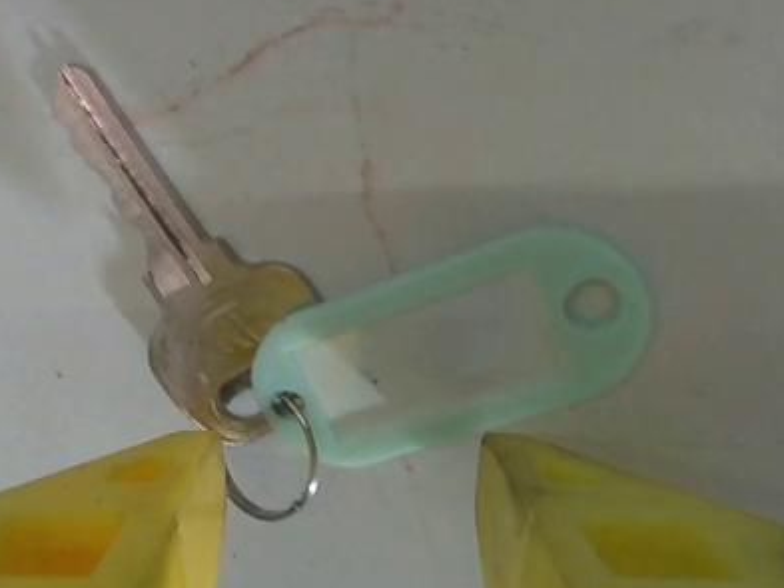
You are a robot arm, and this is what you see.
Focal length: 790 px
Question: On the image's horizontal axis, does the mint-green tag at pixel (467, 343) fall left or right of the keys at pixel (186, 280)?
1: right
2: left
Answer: 1: right

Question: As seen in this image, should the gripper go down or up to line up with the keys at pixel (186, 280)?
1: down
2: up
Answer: 2: up

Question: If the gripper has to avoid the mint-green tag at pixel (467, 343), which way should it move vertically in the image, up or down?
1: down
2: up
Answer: 1: down

